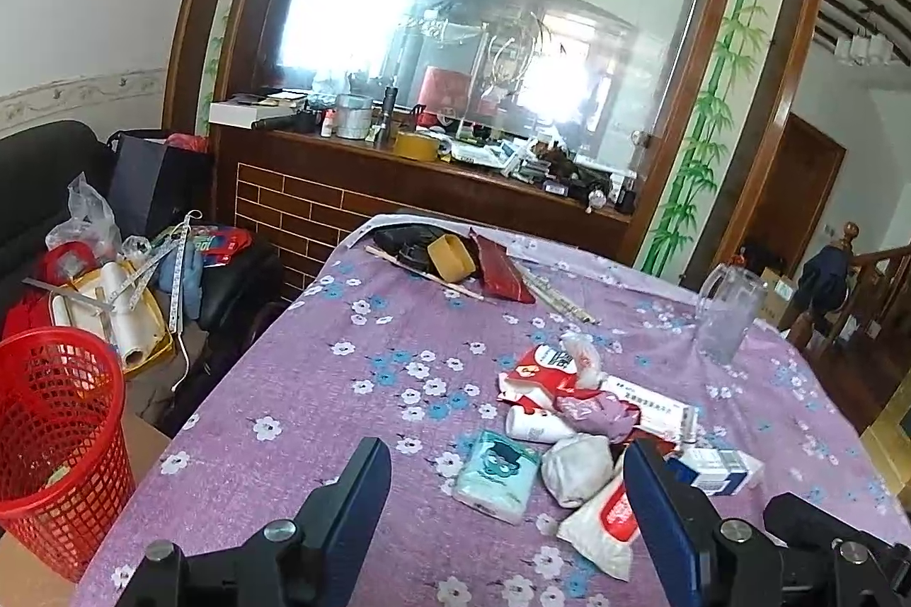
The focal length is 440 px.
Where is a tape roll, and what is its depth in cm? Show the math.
Pixel: (450, 257)
Endpoints: (438, 238), (464, 280)
Size in the image = √((464 − 438)² + (280 − 238)²) = 49 px
Actual size ≈ 7.0 cm
Distance = focal length × actual size / size in the image = 440 × 7.0 / 49 = 62.9 cm
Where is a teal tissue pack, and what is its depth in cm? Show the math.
Pixel: (496, 475)
Endpoints: (466, 461), (531, 493)
Size in the image = √((531 − 466)² + (493 − 461)²) = 72 px
Actual size ≈ 5.6 cm
Distance = focal length × actual size / size in the image = 440 × 5.6 / 72 = 34.2 cm
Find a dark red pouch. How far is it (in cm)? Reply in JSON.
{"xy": [502, 273], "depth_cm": 64.4}
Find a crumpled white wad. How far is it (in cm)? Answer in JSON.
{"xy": [576, 467], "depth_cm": 31.9}
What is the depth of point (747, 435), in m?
0.498
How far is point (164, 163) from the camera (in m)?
0.789
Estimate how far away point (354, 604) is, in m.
0.215
